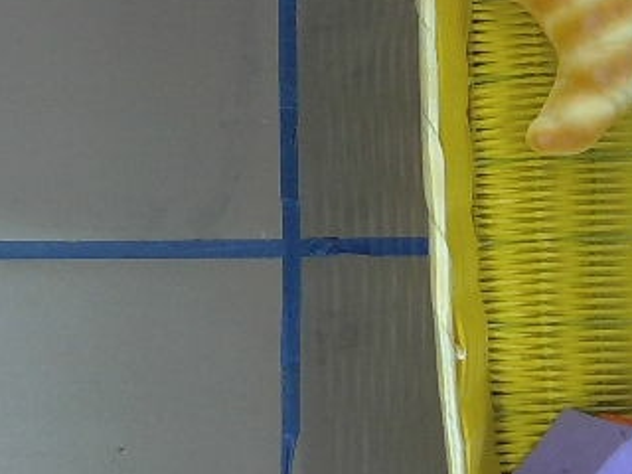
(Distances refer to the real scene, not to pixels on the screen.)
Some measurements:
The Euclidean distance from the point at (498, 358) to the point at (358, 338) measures 74 mm.
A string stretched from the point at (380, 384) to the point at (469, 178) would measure 120 mm.
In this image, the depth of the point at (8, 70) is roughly 482 mm.
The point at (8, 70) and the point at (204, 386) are 202 mm apart.
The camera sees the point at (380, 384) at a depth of 506 mm.
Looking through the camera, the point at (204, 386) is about 497 mm away.
